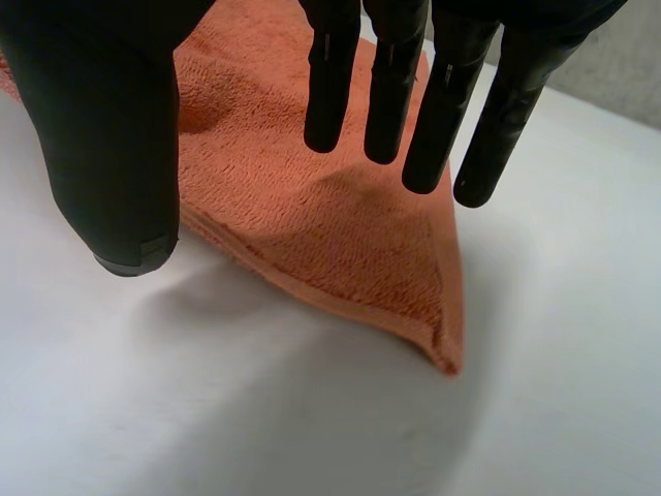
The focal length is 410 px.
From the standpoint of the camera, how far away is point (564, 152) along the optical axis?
0.323 meters

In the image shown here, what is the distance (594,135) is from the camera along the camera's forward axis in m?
0.385

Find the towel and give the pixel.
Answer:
[310, 217]

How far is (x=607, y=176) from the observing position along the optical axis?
303 millimetres

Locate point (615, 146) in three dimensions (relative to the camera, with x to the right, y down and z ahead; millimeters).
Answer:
(266, -91, 372)

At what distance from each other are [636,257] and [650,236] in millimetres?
34

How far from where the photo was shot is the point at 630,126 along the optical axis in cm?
45.7

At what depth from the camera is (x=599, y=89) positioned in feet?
1.644

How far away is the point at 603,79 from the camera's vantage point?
0.494 m

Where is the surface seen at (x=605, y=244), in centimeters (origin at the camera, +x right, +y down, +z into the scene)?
(15.3, 0.0, 22.2)

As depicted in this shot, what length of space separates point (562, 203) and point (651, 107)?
35.9 centimetres

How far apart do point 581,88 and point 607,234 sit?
37.8 cm

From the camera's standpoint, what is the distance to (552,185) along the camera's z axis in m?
0.265

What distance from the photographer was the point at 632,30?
0.462 m
